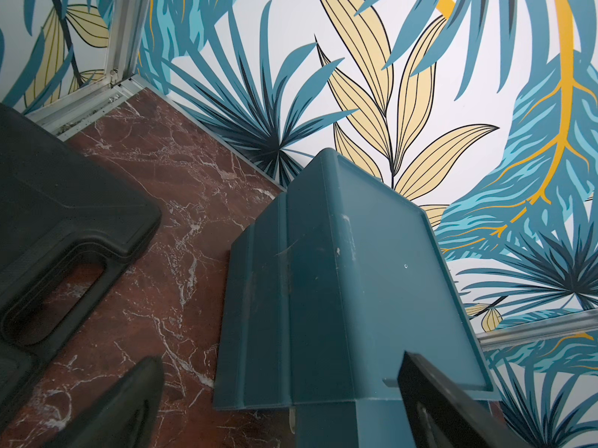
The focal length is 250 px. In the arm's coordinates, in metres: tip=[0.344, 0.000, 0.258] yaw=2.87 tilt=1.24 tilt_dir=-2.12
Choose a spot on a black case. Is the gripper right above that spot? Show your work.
Black case: pixel (26, 210)
Going straight down, the gripper lands at: (129, 408)
Gap right in the picture ≈ -0.139 m
Gap up in the picture ≈ 0.124 m
Picture right, in the arm's axes = (cos(yaw), sin(yaw)) = (cos(2.87), sin(2.87)) = (-0.963, 0.268)
Picture up, in the arm's axes = (-sin(yaw), cos(yaw)) = (-0.268, -0.963)
Move = gap right × picture right + gap up × picture up = -0.139 × (-0.963, 0.268) + 0.124 × (-0.268, -0.963) = (0.101, -0.157) m
New position = tip + move = (0.344, 0.000) + (0.101, -0.157) = (0.445, -0.157) m
Distance to move = √(0.101² + (-0.157)²) = 0.187 m
Lined up (within 0.02 m)? 0.187 ≥ 0.02, so no
